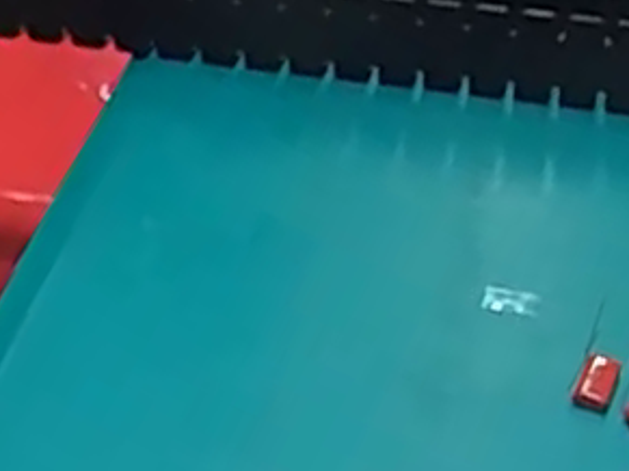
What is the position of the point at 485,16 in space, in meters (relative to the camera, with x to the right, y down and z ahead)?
(0.055, -0.071, 0.426)

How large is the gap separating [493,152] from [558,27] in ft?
0.149

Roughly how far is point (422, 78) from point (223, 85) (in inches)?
2.64

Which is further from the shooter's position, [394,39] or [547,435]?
[394,39]

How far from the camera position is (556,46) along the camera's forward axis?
1.392 ft

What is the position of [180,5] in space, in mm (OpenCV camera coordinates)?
(-44, -76, 447)

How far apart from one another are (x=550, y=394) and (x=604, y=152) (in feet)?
0.386

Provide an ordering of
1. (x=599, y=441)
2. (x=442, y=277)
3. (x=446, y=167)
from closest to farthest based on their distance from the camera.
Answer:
(x=599, y=441) → (x=442, y=277) → (x=446, y=167)

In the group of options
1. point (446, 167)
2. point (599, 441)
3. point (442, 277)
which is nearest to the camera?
point (599, 441)

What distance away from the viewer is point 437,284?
1.230ft

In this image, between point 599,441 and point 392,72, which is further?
point 392,72

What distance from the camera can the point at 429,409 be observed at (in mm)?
341

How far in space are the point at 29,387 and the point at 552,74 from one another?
0.191 metres

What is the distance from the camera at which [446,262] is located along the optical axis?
38.2 cm

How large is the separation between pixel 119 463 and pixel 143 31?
0.574ft

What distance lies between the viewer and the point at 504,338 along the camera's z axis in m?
0.358

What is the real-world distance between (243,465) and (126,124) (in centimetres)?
14.3

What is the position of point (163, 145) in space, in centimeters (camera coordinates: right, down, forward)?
(-4.7, -2.8, 42.6)

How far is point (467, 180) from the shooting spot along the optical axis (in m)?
0.419

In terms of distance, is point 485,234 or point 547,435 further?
point 485,234

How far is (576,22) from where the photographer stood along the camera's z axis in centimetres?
42.2

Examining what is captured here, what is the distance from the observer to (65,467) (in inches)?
13.06

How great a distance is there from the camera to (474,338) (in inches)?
14.17
